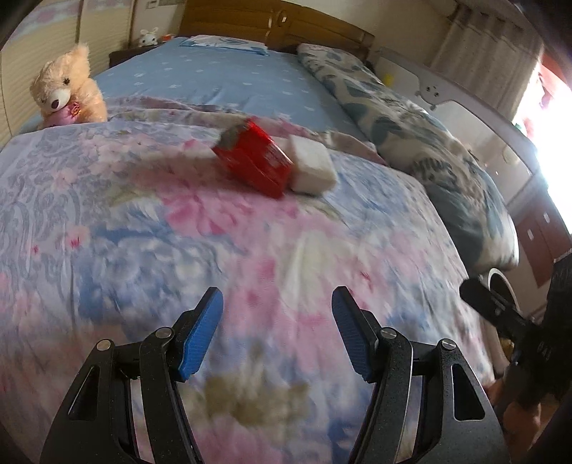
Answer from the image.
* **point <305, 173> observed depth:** 21 cm
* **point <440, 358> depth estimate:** 5 cm
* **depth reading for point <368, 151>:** 42 cm
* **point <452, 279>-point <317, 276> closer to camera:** point <317, 276>
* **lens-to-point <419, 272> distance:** 21 cm
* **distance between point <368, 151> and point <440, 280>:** 31 cm
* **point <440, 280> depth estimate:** 22 cm
